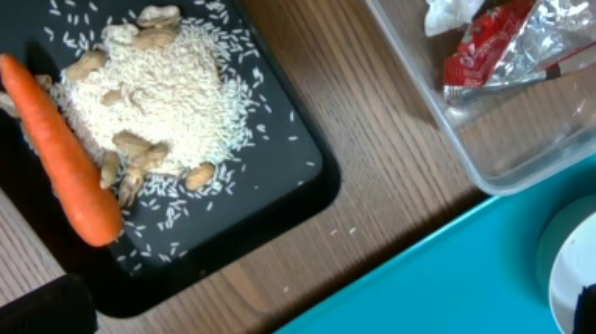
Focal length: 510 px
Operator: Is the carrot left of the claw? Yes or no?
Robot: yes
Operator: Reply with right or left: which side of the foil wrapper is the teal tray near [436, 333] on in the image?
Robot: left
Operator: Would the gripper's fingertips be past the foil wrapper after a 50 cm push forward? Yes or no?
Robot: yes
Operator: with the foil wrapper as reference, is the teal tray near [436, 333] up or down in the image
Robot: down
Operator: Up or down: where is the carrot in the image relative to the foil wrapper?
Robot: down
